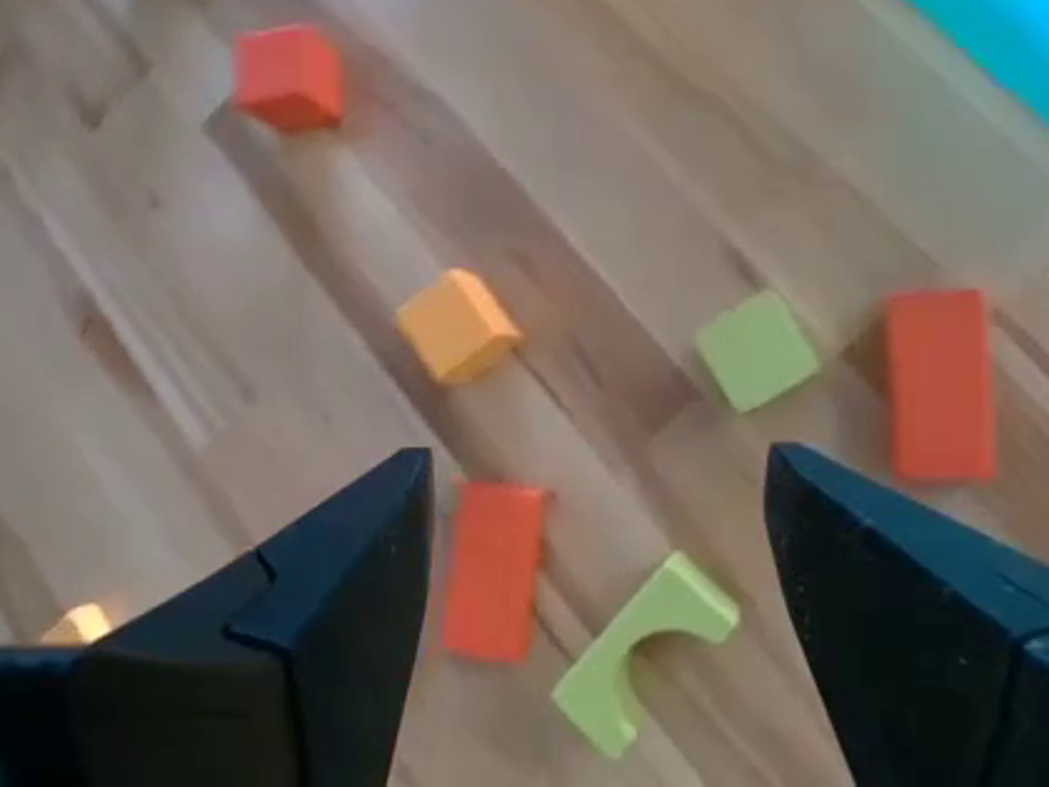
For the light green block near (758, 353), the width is 3.0 cm.
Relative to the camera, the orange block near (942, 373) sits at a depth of 25.8 cm.
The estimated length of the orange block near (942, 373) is 5.9 cm.
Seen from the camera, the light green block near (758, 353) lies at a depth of 25.9 cm.
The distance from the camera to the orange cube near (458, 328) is 28.7 cm.
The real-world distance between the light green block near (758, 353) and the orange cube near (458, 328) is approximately 10.2 cm.
